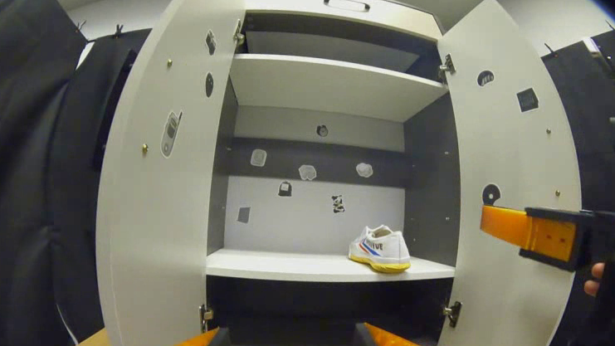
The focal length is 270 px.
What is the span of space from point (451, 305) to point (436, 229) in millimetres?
206

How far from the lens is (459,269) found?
41.5 centimetres

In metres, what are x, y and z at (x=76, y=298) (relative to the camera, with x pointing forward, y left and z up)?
(0.583, 0.848, -0.482)

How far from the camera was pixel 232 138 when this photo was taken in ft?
2.300

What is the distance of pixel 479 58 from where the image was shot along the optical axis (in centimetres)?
38.5

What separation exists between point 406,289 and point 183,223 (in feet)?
1.938

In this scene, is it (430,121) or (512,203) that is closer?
(512,203)

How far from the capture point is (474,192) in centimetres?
41.9

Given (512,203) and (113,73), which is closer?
(512,203)

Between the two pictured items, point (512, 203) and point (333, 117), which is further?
point (333, 117)

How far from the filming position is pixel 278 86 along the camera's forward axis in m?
0.613

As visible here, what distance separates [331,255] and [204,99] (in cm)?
51.6

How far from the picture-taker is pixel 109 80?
0.803 meters

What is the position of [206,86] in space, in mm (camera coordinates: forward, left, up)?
(340, 139, 143)

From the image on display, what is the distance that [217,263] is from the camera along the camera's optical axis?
16.50 inches

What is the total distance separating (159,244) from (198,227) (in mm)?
137

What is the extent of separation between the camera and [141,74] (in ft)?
0.543
